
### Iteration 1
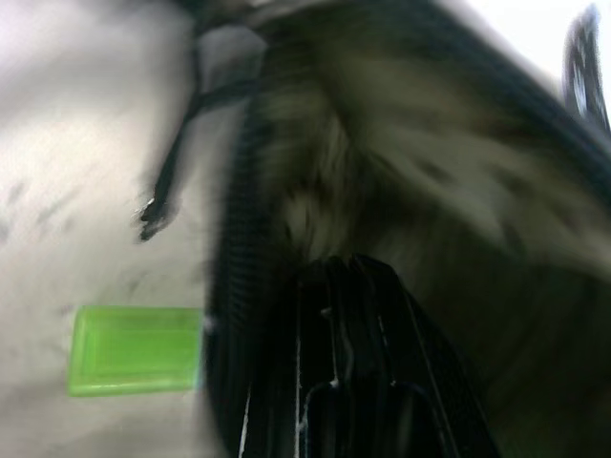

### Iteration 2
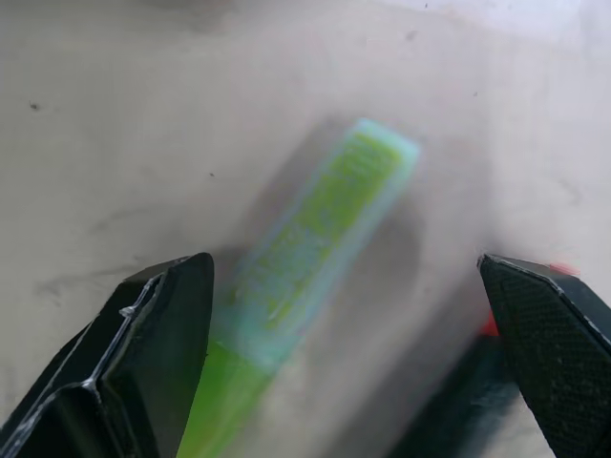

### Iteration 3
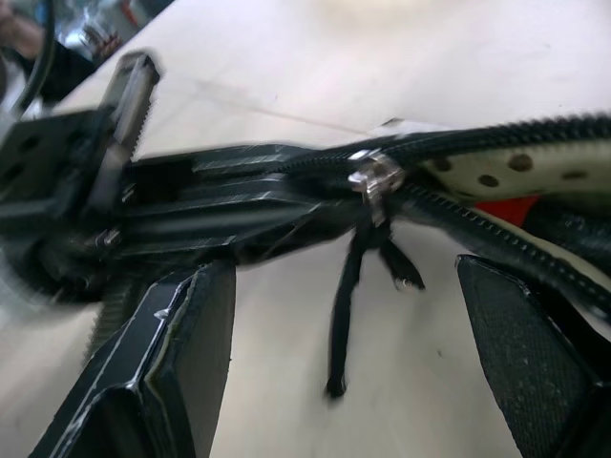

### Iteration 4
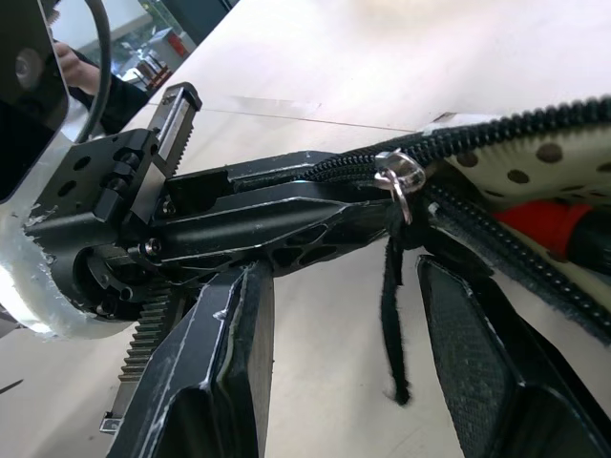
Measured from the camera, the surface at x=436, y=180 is 71 mm away.
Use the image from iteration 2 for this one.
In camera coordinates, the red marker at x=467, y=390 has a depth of 98 mm.
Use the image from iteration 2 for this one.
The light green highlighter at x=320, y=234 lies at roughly 103 mm from the camera.
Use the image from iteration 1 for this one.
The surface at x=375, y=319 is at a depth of 67 mm.
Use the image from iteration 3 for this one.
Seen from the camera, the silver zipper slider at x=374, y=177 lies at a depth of 82 mm.
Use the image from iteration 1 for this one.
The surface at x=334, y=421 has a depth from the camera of 56 mm.
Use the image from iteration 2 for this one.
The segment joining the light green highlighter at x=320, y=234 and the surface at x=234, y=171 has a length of 31 mm.
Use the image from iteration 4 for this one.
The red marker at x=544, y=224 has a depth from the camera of 67 mm.
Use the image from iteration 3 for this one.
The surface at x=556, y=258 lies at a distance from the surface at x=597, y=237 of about 16 mm.
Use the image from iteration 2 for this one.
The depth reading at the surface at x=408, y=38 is 135 mm.
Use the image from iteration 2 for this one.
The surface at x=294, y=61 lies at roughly 124 mm from the camera.
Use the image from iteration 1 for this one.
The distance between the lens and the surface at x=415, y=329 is 65 mm.
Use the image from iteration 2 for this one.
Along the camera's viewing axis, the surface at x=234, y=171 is 109 mm out.
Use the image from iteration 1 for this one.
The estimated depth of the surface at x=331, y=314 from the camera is 68 mm.
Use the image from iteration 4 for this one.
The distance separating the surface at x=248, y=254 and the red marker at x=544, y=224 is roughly 64 mm.
